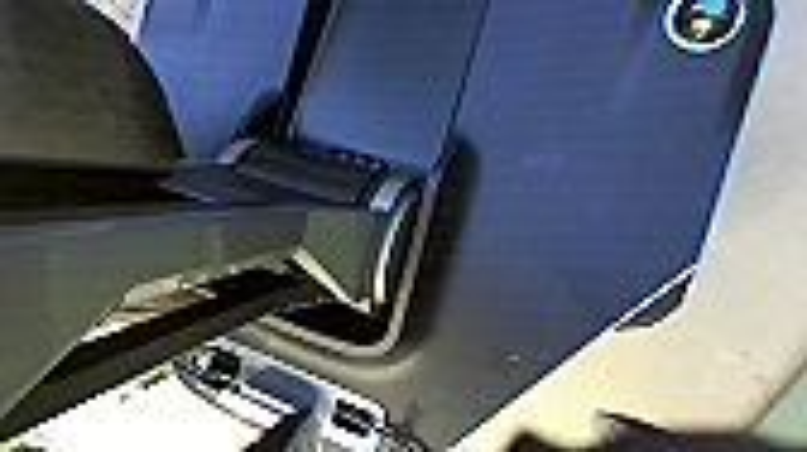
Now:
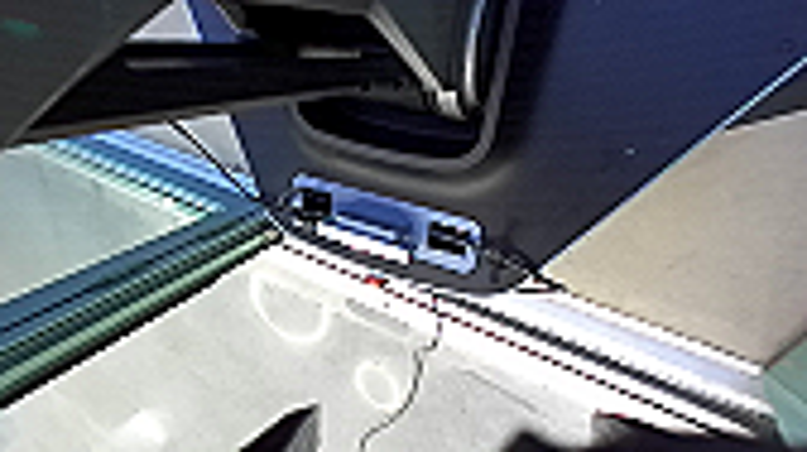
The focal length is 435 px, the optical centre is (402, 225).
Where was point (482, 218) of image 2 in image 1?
[386, 402]
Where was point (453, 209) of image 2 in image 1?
[359, 389]
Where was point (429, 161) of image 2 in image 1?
[340, 345]
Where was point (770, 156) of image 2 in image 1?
[637, 345]
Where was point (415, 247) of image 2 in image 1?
[319, 424]
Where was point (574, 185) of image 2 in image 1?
[469, 382]
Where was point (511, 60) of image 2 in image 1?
[418, 269]
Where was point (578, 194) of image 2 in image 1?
[473, 391]
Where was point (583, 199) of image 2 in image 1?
[477, 396]
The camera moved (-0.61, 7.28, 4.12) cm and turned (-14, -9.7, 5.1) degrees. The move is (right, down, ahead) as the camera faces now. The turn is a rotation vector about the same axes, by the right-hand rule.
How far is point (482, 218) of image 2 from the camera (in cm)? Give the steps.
Match in image 1: (386, 402)
Lens distortion: small
Corrected for the turn = (386, 402) rotated by (14, 9.7, -5.1) degrees = (469, 286)
Shift in y = 286 − 218 = 68 px
Pixels from centre = 286 − 225 = 61 px
Depth = (focal length × move down − pixels from centre × move ahead) ÷ shift = (435 × 7.28 − 61 × 4.12) ÷ 68 = (3166.8 − 251.32) ÷ 68 = 2915.48 ÷ 68 = 42.9 cm
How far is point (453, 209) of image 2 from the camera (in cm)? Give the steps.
Match in image 1: (359, 389)
Lens distortion: small
Corrected for the turn = (359, 389) rotated by (14, 9.7, -5.1) degrees = (443, 275)
Shift in y = 275 − 209 = 66 px
Pixels from centre = 275 − 225 = 50 px
Depth = (focal length × move down − pixels from centre × move ahead) ÷ shift = (435 × 7.28 − 50 × 4.12) ÷ 66 = (3166.8 − 206) ÷ 66 = 2960.8 ÷ 66 = 44.9 cm
